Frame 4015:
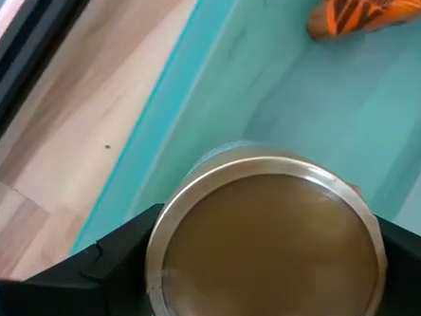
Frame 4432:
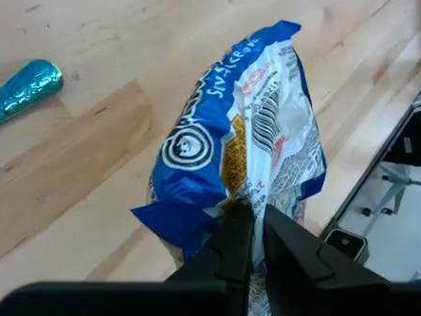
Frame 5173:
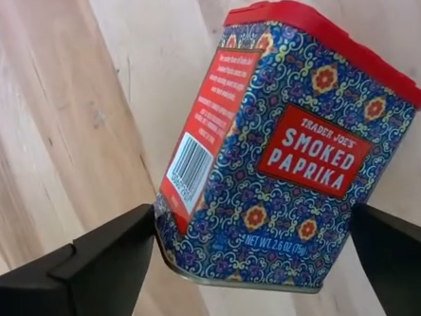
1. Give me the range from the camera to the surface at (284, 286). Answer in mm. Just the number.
103
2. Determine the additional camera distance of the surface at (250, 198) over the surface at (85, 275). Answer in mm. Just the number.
24
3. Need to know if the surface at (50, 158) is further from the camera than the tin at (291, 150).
Yes
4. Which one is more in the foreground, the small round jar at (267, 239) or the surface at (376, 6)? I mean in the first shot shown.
small round jar at (267, 239)
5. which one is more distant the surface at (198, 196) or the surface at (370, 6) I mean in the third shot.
surface at (370, 6)
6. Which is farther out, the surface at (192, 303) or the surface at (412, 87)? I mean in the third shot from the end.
surface at (412, 87)
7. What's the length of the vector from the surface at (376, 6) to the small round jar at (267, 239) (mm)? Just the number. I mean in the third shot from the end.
138
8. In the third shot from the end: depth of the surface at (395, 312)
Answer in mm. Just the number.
71
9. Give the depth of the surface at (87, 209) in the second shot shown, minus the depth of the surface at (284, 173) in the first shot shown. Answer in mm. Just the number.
132
